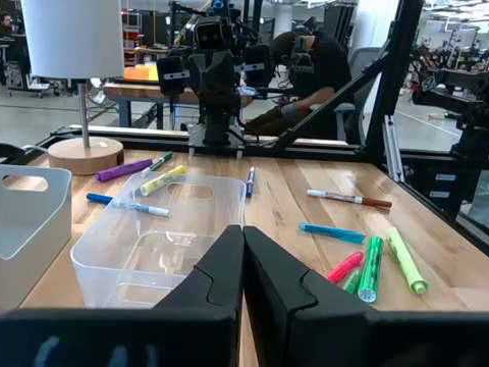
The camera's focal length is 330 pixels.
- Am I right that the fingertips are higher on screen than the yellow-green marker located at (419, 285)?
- Yes.
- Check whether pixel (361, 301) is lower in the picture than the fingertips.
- Yes.
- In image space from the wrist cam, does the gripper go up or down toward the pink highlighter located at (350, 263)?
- Nudge it down.
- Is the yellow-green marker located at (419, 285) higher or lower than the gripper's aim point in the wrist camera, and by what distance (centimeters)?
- Target offset 16.0 centimeters down.
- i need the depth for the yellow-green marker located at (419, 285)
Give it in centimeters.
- That's 34.5 centimeters.
